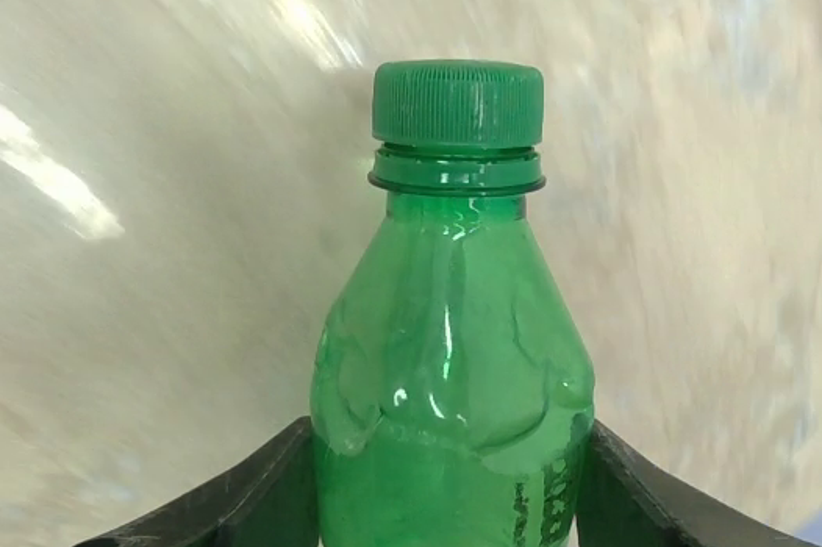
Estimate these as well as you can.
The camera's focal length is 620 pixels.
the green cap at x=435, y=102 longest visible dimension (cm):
2.9
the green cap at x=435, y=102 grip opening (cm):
1.3
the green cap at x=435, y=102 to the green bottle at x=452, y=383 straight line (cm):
4.6
